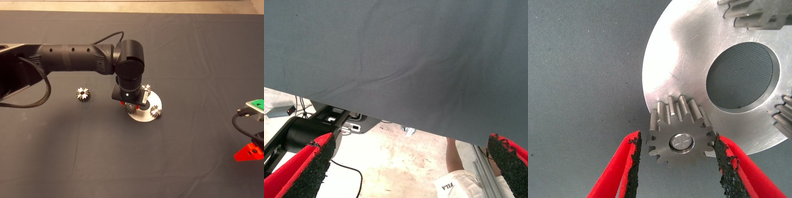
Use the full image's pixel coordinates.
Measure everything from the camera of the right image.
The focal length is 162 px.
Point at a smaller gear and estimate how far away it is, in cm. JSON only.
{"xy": [679, 132], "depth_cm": 9.1}
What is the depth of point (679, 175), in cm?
15.9
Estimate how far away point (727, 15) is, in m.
0.09
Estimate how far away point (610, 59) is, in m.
0.11
